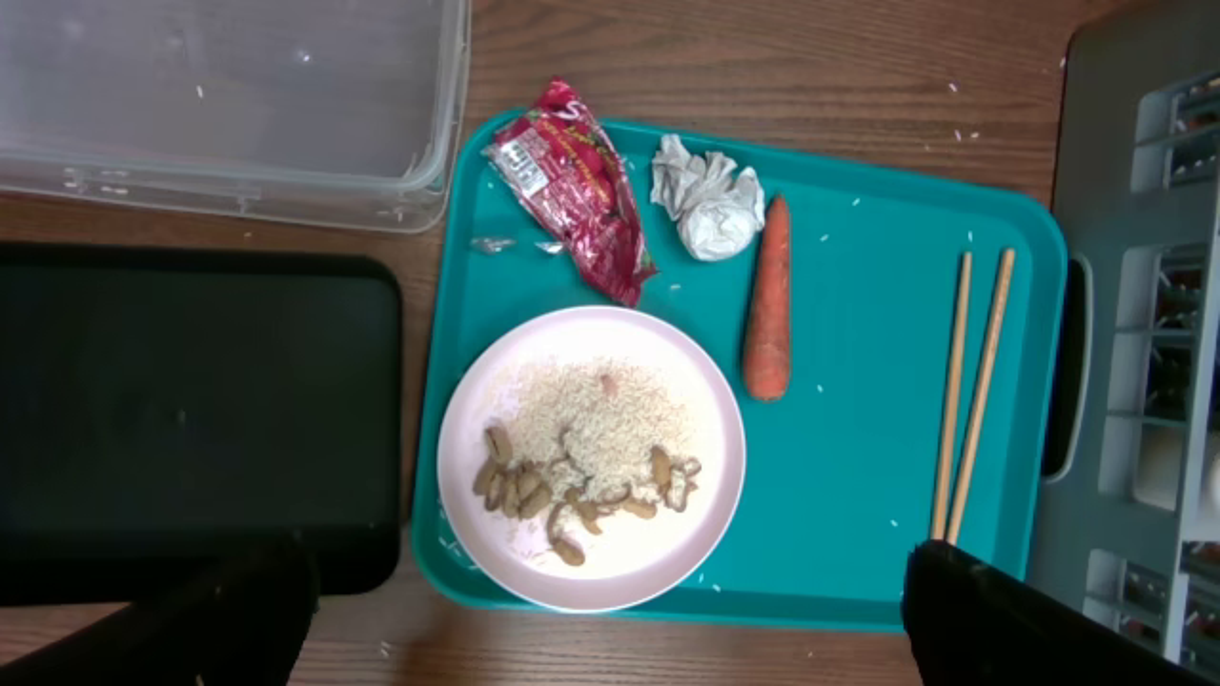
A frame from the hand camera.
Input: Name the side of the red wrapper at (557, 161) where the carrot at (769, 330) isn't, right or left.
a: left
b: right
Output: a
Input: Sweeping a ruler's edge bottom-to-top across the picture, which object does it meet first, the carrot at (769, 330) or the red wrapper at (557, 161)?
a: the red wrapper
b: the carrot
Output: b
Input: If the image were flipped so that left becomes right, which side of the carrot at (769, 330) would the red wrapper at (557, 161) be on, right or left?
a: left
b: right
Output: b
